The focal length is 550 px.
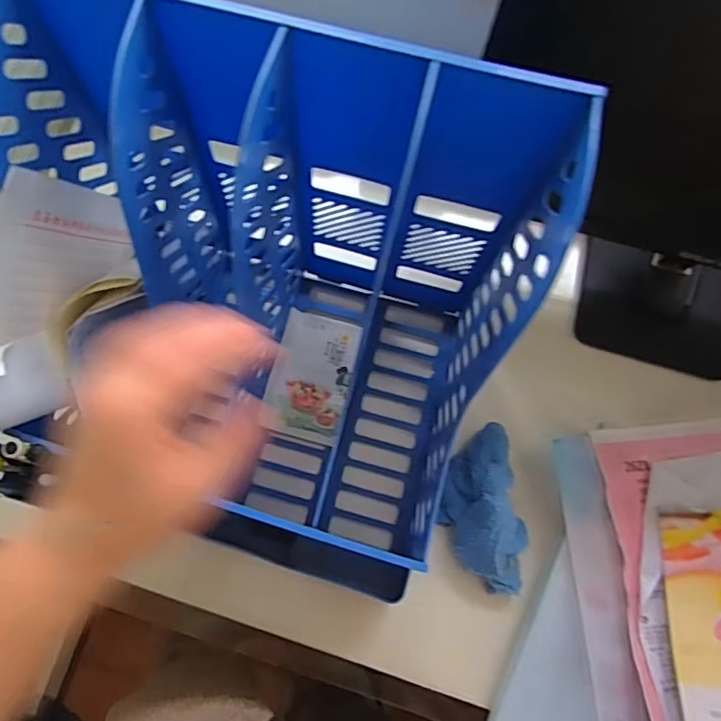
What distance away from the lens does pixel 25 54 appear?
1.085ft

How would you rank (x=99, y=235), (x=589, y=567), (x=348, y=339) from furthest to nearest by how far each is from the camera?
(x=348, y=339) → (x=589, y=567) → (x=99, y=235)

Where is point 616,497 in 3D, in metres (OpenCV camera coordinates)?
(0.222, 0.123, 0.505)

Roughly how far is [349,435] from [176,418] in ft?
1.049

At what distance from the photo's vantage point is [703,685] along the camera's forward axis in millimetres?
464

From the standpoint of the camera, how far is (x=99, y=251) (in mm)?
446

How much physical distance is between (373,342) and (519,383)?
0.157 m

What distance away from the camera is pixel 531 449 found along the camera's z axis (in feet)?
1.866

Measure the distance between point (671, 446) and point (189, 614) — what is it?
0.468 metres

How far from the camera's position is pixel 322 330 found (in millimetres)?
563

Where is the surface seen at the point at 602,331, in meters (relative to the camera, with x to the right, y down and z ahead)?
(0.268, -0.030, 0.651)

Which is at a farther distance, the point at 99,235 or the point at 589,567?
the point at 589,567

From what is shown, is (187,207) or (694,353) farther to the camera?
(694,353)

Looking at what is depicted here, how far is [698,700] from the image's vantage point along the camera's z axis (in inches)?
17.57

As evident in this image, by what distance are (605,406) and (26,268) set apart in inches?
22.58

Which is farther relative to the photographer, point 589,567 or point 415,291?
point 415,291

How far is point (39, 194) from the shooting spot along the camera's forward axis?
369mm

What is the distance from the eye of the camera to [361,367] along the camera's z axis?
1.822ft

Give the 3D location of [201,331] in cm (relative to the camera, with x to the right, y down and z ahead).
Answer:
(-7.3, -1.3, 24.4)

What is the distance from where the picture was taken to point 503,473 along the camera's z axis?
1.574ft

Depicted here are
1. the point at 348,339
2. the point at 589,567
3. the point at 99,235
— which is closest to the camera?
the point at 99,235

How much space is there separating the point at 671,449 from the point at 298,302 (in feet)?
1.231

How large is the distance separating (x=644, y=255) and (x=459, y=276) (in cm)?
23.9
